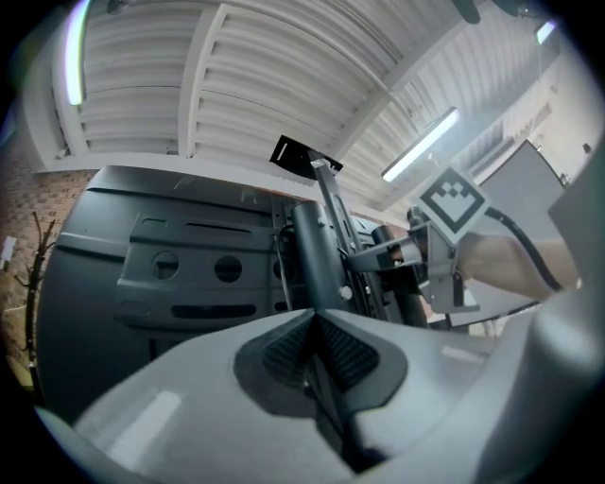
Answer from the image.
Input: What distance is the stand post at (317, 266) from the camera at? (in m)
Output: 0.154 m
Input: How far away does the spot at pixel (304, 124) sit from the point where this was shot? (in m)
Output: 1.190 m
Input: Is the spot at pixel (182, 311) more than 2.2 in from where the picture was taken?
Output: yes
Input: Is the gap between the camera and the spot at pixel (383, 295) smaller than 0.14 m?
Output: no
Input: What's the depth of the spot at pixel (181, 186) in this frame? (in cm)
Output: 23.4 cm
